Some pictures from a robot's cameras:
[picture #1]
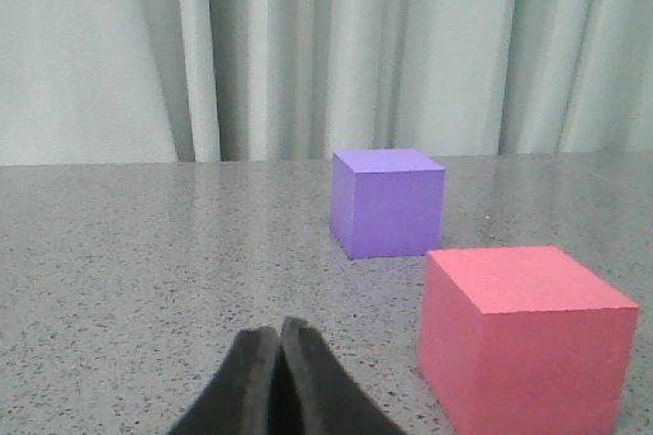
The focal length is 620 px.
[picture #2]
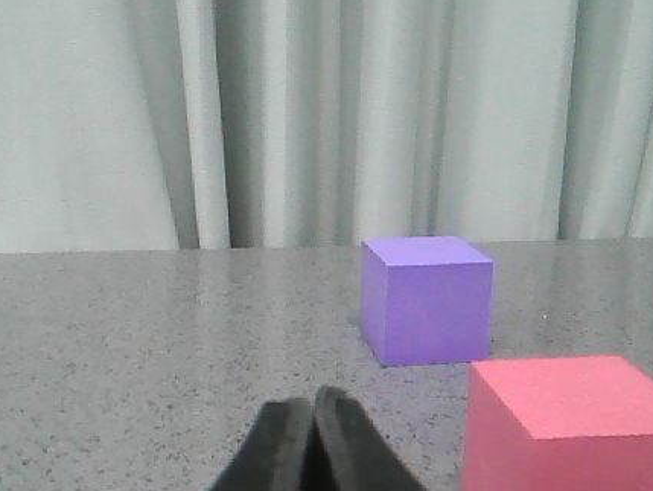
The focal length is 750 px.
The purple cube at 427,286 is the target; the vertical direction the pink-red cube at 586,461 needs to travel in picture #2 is up.
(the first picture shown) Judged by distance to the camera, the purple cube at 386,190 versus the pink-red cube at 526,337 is farther.
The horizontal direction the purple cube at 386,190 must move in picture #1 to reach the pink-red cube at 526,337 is right.
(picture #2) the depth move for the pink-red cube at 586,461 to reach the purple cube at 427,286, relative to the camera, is farther
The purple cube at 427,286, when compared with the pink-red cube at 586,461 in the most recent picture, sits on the left.
